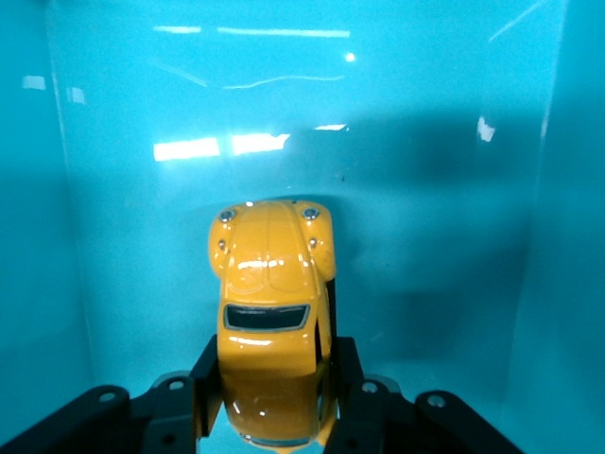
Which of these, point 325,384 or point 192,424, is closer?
point 192,424

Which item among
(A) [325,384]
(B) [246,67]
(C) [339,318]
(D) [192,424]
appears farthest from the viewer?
(C) [339,318]

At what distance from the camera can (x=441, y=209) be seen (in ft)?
0.548

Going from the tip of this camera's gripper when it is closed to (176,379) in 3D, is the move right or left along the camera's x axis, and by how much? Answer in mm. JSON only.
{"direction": "left", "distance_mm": 32}

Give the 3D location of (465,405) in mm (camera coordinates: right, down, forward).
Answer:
(47, 51, 107)

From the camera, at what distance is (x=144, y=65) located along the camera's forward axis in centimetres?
16.1

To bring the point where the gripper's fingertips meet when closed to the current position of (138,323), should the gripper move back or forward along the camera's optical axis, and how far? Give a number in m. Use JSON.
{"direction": "forward", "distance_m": 0.026}

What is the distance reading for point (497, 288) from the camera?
0.570 ft

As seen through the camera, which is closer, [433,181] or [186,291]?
[433,181]

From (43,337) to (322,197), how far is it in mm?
147

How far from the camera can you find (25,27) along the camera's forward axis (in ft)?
0.504

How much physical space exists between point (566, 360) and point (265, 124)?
169mm

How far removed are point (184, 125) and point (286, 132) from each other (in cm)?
4.7

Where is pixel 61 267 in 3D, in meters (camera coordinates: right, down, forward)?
(-0.119, 0.018, 0.178)

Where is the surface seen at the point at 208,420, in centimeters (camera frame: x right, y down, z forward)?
(-3.4, 6.6, 12.7)

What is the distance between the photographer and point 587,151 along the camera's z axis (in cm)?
14.5

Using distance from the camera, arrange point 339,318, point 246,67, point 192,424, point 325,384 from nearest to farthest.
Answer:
point 192,424 < point 325,384 < point 246,67 < point 339,318

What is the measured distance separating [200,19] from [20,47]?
0.076 m

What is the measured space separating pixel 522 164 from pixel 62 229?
21.7cm

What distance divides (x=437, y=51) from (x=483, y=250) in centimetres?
9.0

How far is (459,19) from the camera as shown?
0.491ft

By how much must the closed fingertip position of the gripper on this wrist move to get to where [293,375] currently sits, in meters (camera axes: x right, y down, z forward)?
(0.006, -0.012, -0.038)

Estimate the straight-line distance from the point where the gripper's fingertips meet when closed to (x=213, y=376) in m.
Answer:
0.041

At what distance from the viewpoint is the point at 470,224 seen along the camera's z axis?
16.8 cm

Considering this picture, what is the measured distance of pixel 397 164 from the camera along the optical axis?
0.164 meters

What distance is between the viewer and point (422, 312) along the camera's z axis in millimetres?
180

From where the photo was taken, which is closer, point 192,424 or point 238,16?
point 192,424
